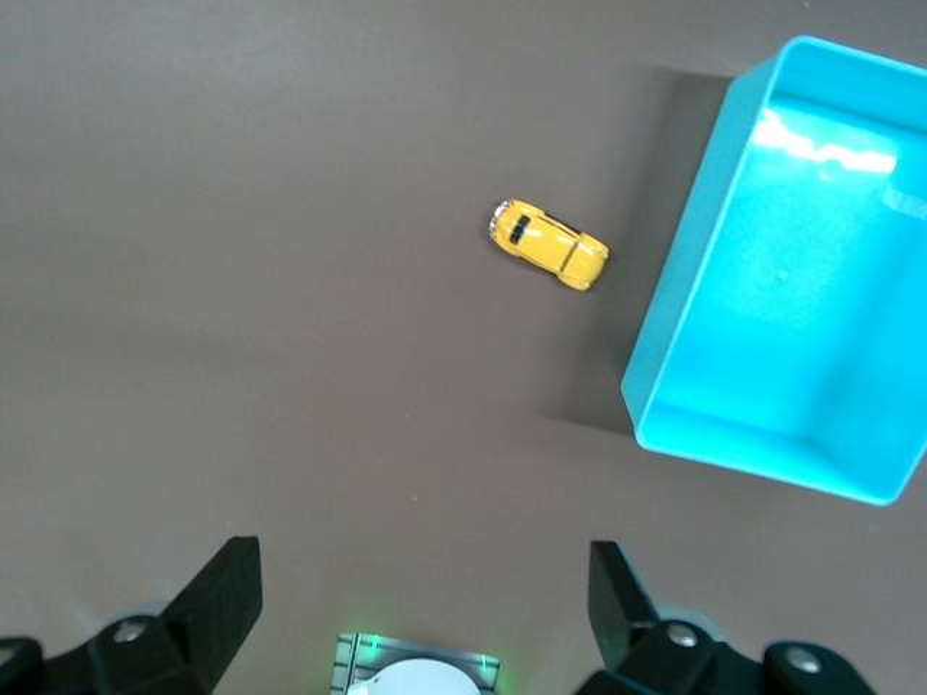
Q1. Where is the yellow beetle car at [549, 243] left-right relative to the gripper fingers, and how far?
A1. Right by 3.4 in.

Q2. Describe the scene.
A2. A small yellow toy car sits on a plain grey-brown surface, to the left of an open, bright blue bin that appears empty. The black fingers of a gripper reach in from the bottom corners, with a white rounded part and a green glow between them.

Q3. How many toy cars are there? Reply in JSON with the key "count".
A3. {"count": 1}

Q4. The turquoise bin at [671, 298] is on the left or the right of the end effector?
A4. Right.

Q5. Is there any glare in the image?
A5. Yes, there is a bright reflection of light inside the bin.

